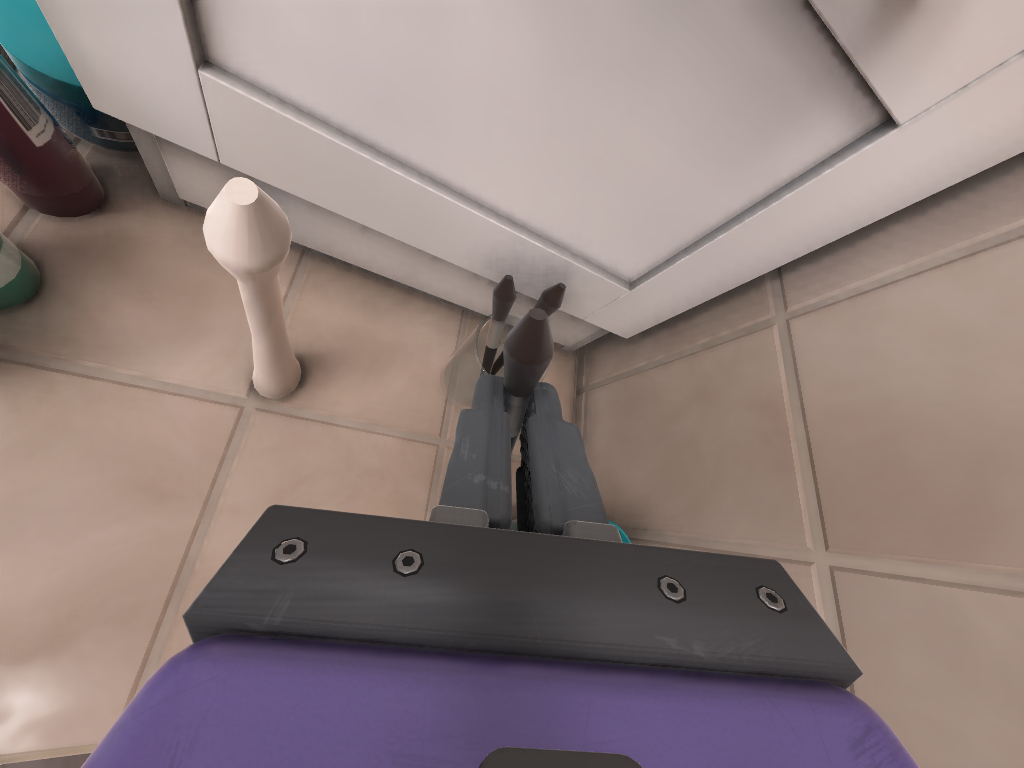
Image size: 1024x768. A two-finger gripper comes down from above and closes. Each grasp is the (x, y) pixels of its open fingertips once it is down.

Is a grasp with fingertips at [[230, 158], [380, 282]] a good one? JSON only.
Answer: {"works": false, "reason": "slips"}

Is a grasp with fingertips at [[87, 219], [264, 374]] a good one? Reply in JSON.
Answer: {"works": false, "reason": "misses"}

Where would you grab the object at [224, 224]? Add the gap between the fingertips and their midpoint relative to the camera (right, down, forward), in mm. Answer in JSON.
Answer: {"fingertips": [[199, 281], [307, 236]], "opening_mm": 41, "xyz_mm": [-94, -47, 134]}

